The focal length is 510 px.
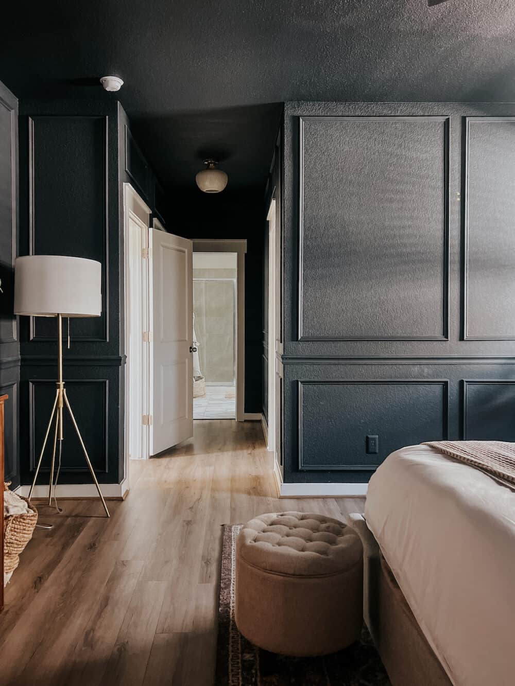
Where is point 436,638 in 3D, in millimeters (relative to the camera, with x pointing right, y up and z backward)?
(406, -672, -1168)

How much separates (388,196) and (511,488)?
263 centimetres

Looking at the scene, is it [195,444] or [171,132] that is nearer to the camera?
[171,132]

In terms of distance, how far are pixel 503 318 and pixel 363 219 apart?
1.17 metres

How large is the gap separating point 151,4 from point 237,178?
3033mm

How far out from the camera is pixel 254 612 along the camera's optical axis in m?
1.66

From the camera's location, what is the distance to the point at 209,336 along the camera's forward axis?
955 cm

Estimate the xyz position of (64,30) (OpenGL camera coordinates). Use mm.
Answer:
(-979, 1582, -2605)

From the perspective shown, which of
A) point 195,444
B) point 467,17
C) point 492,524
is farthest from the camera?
point 195,444

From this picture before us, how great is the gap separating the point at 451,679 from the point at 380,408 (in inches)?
97.8

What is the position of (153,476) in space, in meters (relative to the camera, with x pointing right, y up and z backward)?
(-0.81, -1.03, -3.99)

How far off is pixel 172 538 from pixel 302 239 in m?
2.06

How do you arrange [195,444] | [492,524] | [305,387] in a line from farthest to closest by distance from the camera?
[195,444] > [305,387] > [492,524]

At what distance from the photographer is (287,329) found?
139 inches

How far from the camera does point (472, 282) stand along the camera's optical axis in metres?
3.52

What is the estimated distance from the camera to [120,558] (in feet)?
8.34

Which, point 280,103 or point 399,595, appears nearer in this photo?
point 399,595

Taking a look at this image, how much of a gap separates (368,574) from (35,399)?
8.32ft

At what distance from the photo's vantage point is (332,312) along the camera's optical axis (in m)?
3.52

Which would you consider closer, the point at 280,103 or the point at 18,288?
the point at 18,288

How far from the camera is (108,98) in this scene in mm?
3412

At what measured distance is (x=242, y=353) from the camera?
6.27m

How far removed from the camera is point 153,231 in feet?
14.9
